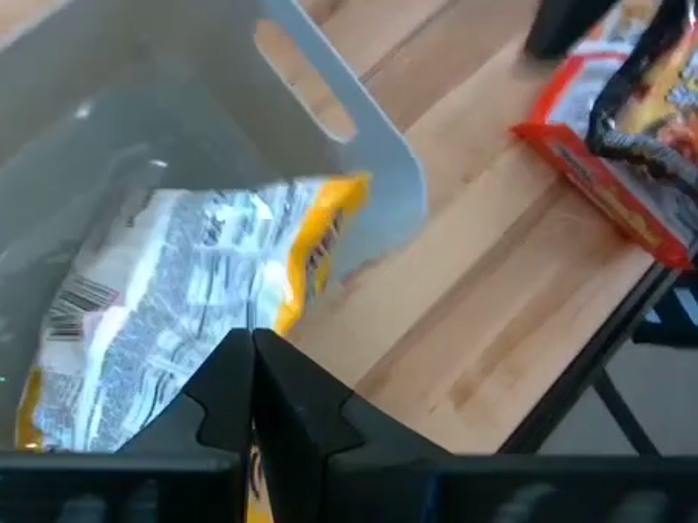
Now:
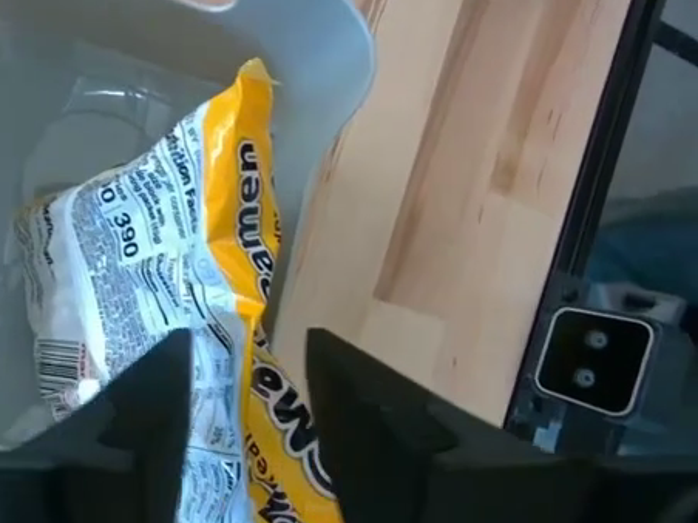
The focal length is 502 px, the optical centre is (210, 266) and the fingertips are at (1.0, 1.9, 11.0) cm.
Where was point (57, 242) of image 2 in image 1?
[148, 215]
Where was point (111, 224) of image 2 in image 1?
[207, 218]
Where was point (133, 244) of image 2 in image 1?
[215, 238]
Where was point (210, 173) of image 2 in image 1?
[314, 215]
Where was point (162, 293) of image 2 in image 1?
[220, 277]
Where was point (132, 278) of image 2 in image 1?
[199, 258]
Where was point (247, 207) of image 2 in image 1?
[320, 249]
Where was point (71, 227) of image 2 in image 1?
[170, 208]
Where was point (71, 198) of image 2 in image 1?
[182, 190]
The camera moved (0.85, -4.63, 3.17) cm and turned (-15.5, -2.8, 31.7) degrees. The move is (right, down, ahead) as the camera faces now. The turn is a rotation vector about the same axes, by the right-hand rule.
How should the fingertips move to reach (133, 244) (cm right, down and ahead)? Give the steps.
Same point in image 1: (215, 238)
Lens distortion: small
With the camera's turn undone = (215, 238) rotated by (15.5, 2.8, -31.7) degrees = (185, 98)
Disparity in y = 98 - 244 = -146 px
Pixels from centre = 98 - 266 = -168 px
Depth = (focal length * move down - pixels from centre * move ahead) / disparity = (502 * (-4.63) - (-168) * 3.17) / (-146) = (-2324.26 - (-532.56)) / (-146) = -1791.7 / (-146) = 12.3 cm
Right of the camera = (x - centre x) * depth / focal length = (133 - 210) * 12.3 / 502 = -1.9 cm
Down from the camera = (y - centre y) * depth / focal length = (244 - 266) * 12.3 / 502 = -0.5 cm
From the fingertips = (right, down, depth) - fingertips = (-1.9, -0.5, 12.3) - (1.0, 1.9, 11.0) = (-2.9, -2.4, 1.3) cm
Between the fingers? no
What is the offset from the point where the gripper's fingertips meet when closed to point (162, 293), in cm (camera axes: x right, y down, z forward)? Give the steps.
Same point in image 1: (220, 277)
Lens distortion: small
With the camera's turn undone = (220, 277) rotated by (15.5, 2.8, -31.7) degrees = (211, 131)
Disparity in y = 131 - 293 = -162 px
Pixels from centre = 131 - 266 = -135 px
Depth = (focal length * move down - pixels from centre * move ahead) / disparity = (502 * (-4.63) - (-135) * 3.17) / (-162) = (-2324.26 - (-427.95)) / (-162) = -1896.31 / (-162) = 11.7 cm
Right of the camera = (x - centre x) * depth / focal length = (162 - 210) * 11.7 / 502 = -1.1 cm
Down from the camera = (y - centre y) * depth / focal length = (293 - 266) * 11.7 / 502 = 0.6 cm
From the fingertips = (right, down, depth) - fingertips = (-1.1, 0.6, 11.7) - (1.0, 1.9, 11.0) = (-2.1, -1.3, 0.7) cm
Between the fingers? maybe
